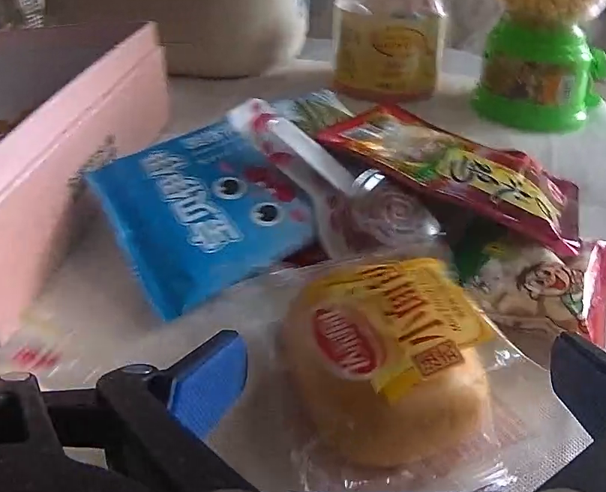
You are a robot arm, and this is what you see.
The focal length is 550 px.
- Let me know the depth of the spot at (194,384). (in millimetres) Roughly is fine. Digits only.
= 115
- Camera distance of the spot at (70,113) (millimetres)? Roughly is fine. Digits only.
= 235
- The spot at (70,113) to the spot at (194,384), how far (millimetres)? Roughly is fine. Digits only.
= 171
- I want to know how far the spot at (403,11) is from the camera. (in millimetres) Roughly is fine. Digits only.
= 345
